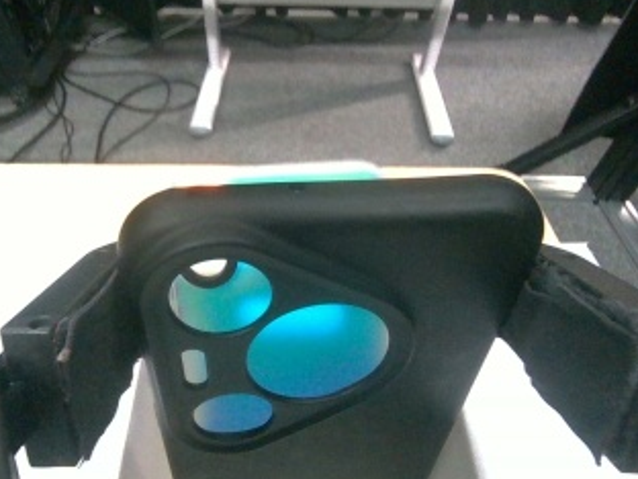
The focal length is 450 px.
From the camera's point of view, which is nearer: the spot at (338, 146) or the spot at (299, 291)?
a) the spot at (299, 291) b) the spot at (338, 146)
a

From the camera's point of view, which is nearer: the black phone case at (328, 240) or the spot at (518, 457)?
a) the spot at (518, 457) b) the black phone case at (328, 240)
b

From the camera's point of view, which is nearer: the spot at (342, 215) or the spot at (248, 54)?
a) the spot at (248, 54) b) the spot at (342, 215)
b

From the camera's point of view, which is nearer: the spot at (551, 449) or the spot at (551, 207)?
a) the spot at (551, 207) b) the spot at (551, 449)
b

So how far is the spot at (342, 215) from the black phone case at (328, 240)? Answer in centimeters.
0.5 cm.

